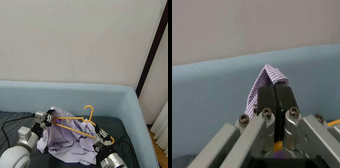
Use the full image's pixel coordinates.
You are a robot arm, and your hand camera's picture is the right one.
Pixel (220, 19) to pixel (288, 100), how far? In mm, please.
About 613 millimetres.

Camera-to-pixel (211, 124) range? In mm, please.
642 millimetres from the camera.

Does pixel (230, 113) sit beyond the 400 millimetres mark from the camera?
Yes.

